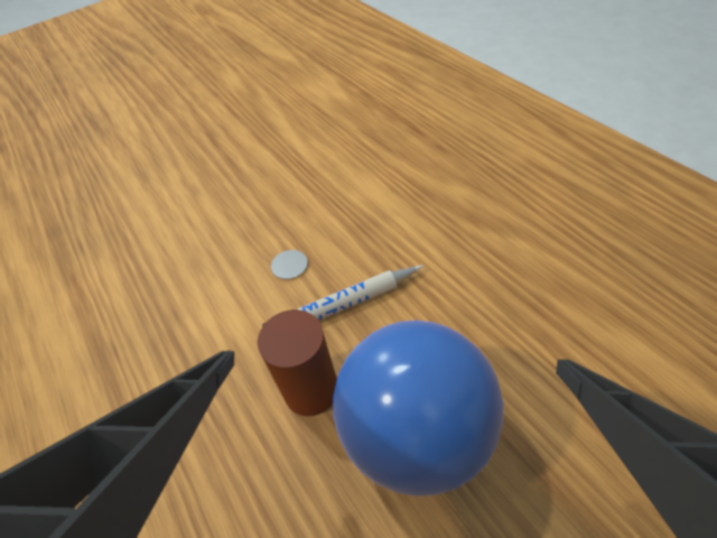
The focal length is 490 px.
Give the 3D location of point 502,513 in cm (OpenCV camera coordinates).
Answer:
(5.8, 9.9, 19.7)

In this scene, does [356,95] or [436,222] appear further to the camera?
[356,95]

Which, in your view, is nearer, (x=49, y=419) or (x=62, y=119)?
(x=49, y=419)

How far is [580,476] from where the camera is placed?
0.203 m

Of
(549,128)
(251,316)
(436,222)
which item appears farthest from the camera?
(549,128)

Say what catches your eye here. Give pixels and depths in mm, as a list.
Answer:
- coin (289,265): 290 mm
- cylinder (299,361): 194 mm
- ball (418,408): 163 mm
- pen (357,293): 263 mm

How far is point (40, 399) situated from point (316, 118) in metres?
0.265

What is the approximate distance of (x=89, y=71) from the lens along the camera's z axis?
478 mm

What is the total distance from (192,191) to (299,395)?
19.6 cm

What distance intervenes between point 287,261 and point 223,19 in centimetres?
36.2

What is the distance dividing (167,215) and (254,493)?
0.652 feet

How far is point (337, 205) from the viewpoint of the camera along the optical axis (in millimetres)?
321

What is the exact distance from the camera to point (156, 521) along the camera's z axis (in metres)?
0.209

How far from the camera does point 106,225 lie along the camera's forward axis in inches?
13.07

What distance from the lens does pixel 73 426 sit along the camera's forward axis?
0.241 m

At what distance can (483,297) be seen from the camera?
0.264m

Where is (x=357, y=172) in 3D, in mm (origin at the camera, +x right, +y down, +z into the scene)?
(0, -68, 340)

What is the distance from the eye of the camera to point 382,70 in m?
0.423
